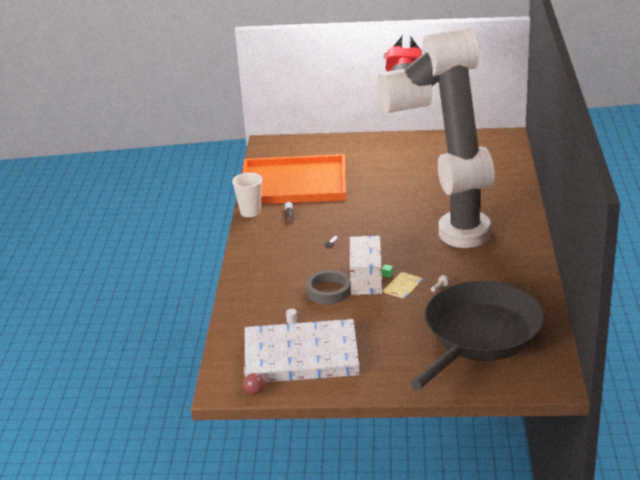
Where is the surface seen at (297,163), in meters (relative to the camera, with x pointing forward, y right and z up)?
(3.011, -0.059, 0.200)

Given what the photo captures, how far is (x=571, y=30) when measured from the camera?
481.3 cm

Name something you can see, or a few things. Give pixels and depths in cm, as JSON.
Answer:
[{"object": "box", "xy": [365, 265], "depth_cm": 246.2}]

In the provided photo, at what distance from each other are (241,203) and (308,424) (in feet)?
2.856

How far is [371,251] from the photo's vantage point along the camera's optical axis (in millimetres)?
2507

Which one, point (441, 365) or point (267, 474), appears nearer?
point (441, 365)

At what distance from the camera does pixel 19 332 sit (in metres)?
3.838

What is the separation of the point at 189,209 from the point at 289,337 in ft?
7.192

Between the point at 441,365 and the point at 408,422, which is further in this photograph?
the point at 408,422

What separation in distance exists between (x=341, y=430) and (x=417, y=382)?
4.113 feet

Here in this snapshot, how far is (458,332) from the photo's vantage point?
92.77 inches

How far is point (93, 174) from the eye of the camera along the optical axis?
475.1 cm

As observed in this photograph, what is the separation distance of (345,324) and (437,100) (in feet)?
3.107

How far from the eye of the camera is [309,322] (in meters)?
2.422

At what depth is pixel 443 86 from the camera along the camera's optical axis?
2.530 metres

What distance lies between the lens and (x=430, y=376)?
7.053ft

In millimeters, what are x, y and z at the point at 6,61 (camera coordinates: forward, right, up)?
(4682, -1272, 724)

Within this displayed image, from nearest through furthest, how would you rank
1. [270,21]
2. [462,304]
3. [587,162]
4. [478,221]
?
1. [587,162]
2. [462,304]
3. [478,221]
4. [270,21]
